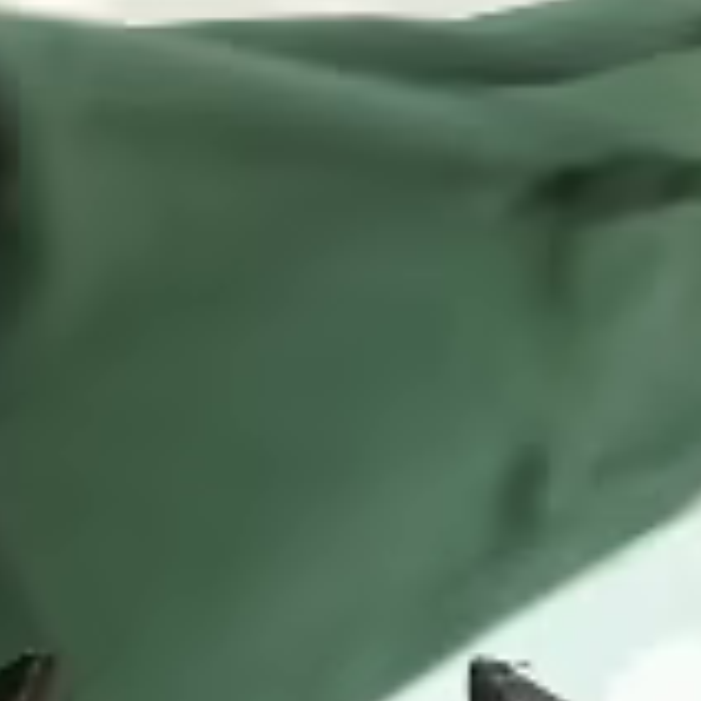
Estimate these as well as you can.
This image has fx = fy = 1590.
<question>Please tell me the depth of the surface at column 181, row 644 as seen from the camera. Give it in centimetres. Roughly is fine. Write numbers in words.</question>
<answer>thirty-one centimetres</answer>
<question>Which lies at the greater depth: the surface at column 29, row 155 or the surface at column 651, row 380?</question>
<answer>the surface at column 651, row 380</answer>
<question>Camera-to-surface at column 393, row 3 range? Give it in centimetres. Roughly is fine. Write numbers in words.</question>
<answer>thirty-six centimetres</answer>
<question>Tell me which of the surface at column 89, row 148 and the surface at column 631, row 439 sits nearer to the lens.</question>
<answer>the surface at column 89, row 148</answer>
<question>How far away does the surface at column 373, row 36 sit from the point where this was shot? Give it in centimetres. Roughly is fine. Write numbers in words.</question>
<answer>thirty-five centimetres</answer>
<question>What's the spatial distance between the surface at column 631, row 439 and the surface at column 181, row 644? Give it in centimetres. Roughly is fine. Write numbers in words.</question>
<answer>nineteen centimetres</answer>
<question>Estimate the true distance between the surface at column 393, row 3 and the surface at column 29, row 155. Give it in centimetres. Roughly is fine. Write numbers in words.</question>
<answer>twelve centimetres</answer>
